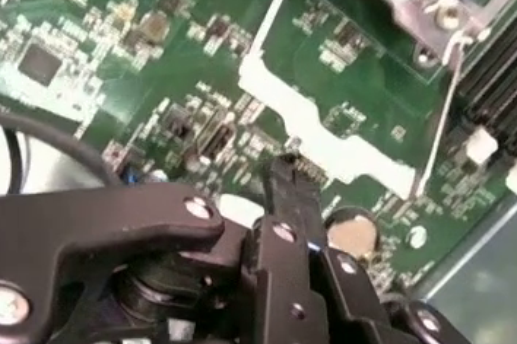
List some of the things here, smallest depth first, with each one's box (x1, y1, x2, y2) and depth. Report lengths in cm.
1. black square chip: [18, 42, 61, 86], 18.0 cm
2. black cable: [3, 128, 25, 195], 20.0 cm

